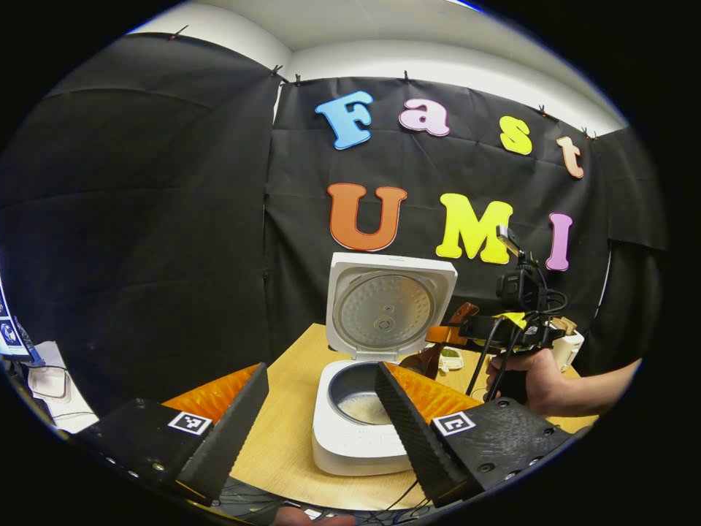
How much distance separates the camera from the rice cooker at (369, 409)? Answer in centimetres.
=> ~37.9 cm.
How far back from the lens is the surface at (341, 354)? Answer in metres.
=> ~0.660 m.
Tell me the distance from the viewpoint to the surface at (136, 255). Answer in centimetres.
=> ~44.7 cm.
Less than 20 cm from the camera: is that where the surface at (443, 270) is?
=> No.
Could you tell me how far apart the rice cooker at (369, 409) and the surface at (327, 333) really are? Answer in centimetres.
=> ~20.3 cm.
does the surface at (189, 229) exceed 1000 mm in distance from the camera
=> No.
